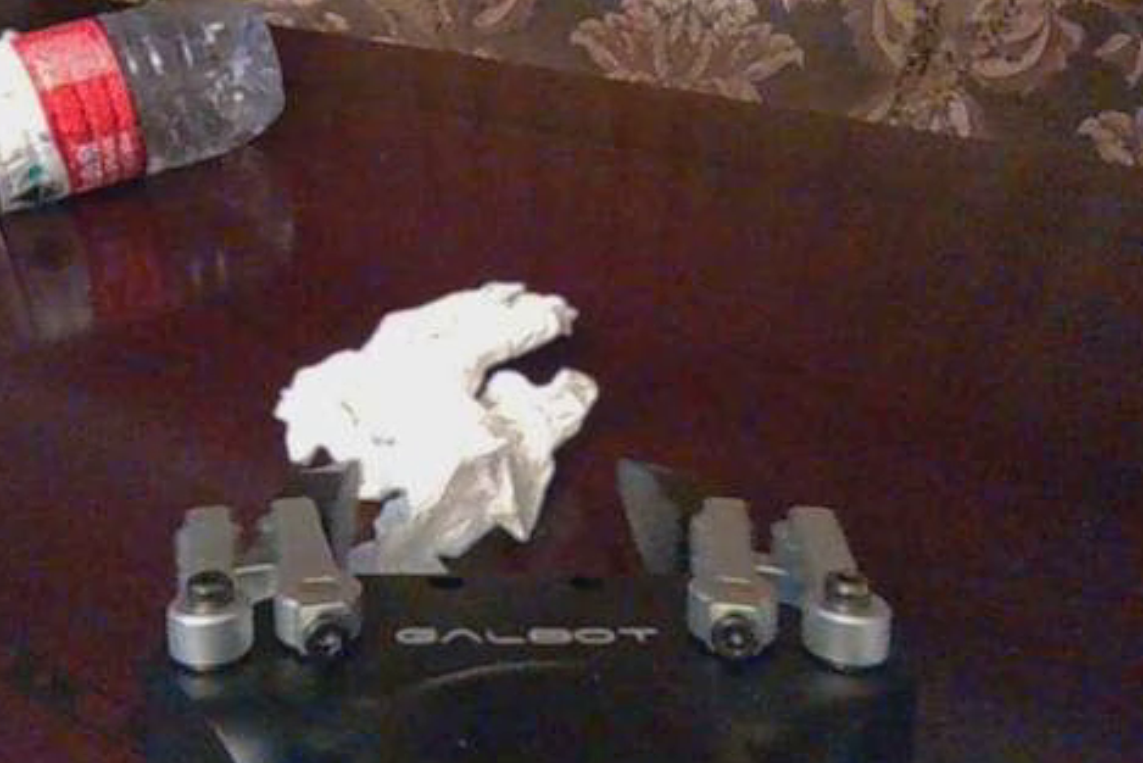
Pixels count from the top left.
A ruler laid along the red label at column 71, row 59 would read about 2.3 in.
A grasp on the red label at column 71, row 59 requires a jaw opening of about 1.1 in.
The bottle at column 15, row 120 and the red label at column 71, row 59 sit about 1.2 in from each other.
